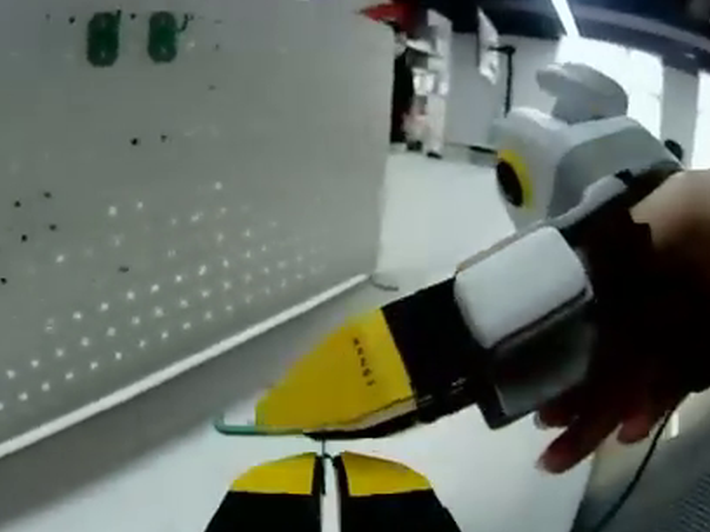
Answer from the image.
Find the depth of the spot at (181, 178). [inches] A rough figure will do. Approximately 11 inches.
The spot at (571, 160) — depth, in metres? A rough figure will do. Approximately 0.11 metres.
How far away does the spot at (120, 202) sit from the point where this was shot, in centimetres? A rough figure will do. 25 centimetres from the camera.
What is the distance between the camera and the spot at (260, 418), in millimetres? It's 99 millimetres away.
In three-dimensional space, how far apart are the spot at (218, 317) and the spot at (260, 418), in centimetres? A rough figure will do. That's roughly 29 centimetres.
